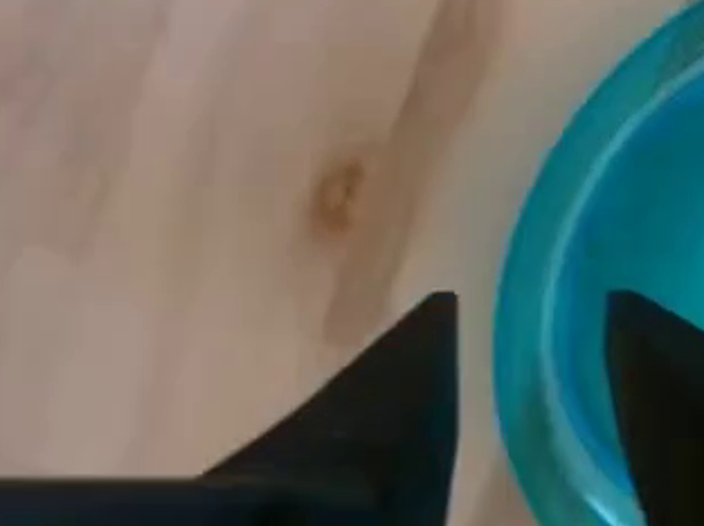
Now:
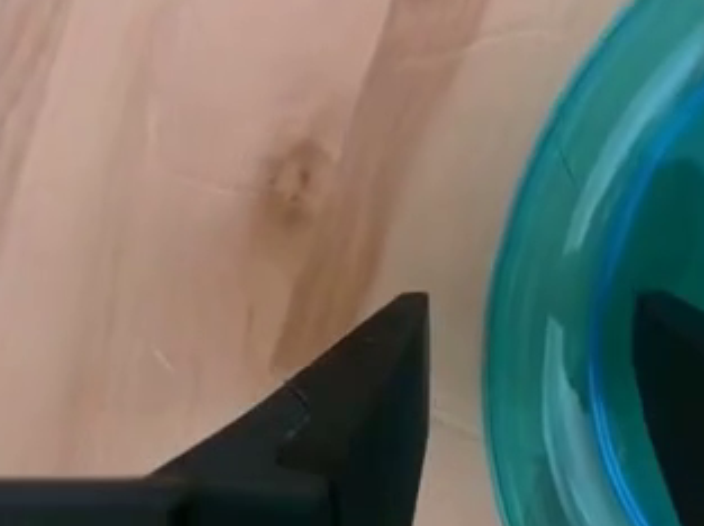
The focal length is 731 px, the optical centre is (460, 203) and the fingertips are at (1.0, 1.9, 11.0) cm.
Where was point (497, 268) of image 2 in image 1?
[505, 270]
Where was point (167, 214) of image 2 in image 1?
[236, 222]
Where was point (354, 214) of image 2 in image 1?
[386, 220]
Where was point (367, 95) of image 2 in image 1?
[399, 129]
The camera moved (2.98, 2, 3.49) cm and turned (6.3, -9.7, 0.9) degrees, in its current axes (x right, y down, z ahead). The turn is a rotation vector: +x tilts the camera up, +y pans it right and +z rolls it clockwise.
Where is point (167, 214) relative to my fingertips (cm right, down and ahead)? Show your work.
In image 1: (236, 222)
Lens distortion: small
Corrected for the turn = (236, 222) rotated by (-6.3, 9.7, -0.9) degrees = (366, 303)
Disparity in x = 366 - 167 = 199 px
Pixels from centre = 366 - 460 = -94 px
Depth = (focal length · move right - pixels from centre · move ahead) / disparity = (731 · 2.98 - (-94) · 3.49) / 199 = (2178.38 - (-328.06)) / 199 = 2506.44 / 199 = 12.6 cm
Right of the camera = (x - centre x) · depth / focal length = (167 - 460) · 12.6 / 731 = -5.1 cm
Down from the camera = (y - centre y) · depth / focal length = (214 - 203) · 12.6 / 731 = 0.2 cm
From the fingertips = (right, down, depth) - fingertips = (-5.1, 0.2, 12.6) - (1.0, 1.9, 11.0) = (-6.1, -1.7, 1.6) cm
Would the fingertips close on that exact spot? no
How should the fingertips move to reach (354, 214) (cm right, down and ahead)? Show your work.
In image 1: (386, 220)
Lens distortion: small
Corrected for the turn = (386, 220) rotated by (-6.3, 9.7, -0.9) degrees = (511, 301)
Disparity in x = 511 - 354 = 157 px
Pixels from centre = 511 - 460 = 51 px
Depth = (focal length · move right - pixels from centre · move ahead) / disparity = (731 · 2.98 - 51 · 3.49) / 157 = (2178.38 - 177.99) / 157 = 2000.39 / 157 = 12.7 cm
Right of the camera = (x - centre x) · depth / focal length = (354 - 460) · 12.7 / 731 = -1.8 cm
Down from the camera = (y - centre y) · depth / focal length = (214 - 203) · 12.7 / 731 = 0.2 cm
From the fingertips = (right, down, depth) - fingertips = (-1.8, 0.2, 12.7) - (1.0, 1.9, 11.0) = (-2.8, -1.7, 1.7) cm
Would the fingertips close on that exact spot? no
